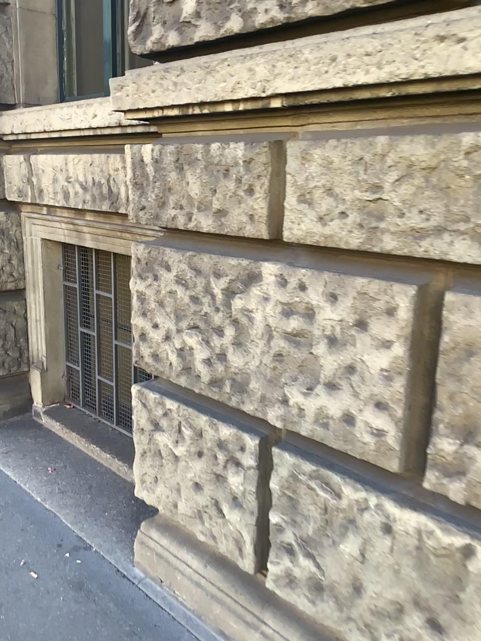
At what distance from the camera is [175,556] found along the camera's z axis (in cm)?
217

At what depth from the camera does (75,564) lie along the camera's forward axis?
7.61ft

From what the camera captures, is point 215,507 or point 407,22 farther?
point 215,507

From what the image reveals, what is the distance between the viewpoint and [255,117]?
64.4 inches

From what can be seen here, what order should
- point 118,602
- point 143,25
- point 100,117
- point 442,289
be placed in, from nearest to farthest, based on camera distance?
point 442,289
point 143,25
point 118,602
point 100,117

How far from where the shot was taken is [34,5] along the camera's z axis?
331cm

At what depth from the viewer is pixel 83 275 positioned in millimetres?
3374

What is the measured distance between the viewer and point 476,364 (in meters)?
1.22

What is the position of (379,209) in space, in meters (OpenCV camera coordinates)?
(0.30, -0.24, 1.34)

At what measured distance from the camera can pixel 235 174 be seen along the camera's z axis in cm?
166

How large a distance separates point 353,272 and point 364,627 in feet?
2.99

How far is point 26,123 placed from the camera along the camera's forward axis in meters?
3.03

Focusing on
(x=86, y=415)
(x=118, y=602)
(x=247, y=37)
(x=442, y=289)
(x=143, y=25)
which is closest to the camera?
(x=442, y=289)

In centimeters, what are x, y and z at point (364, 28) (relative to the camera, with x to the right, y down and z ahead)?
(26, -62, 130)

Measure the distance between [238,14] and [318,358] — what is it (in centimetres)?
90

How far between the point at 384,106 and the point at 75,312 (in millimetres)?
2501

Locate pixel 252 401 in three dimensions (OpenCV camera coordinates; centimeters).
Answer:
(4, 23, 173)

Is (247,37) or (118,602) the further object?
(118,602)

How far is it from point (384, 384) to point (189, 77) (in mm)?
990

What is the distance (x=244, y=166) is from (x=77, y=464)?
79.9 inches

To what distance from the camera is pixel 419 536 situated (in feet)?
4.53

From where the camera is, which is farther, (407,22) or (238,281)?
(238,281)

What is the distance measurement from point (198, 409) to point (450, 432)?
2.90ft
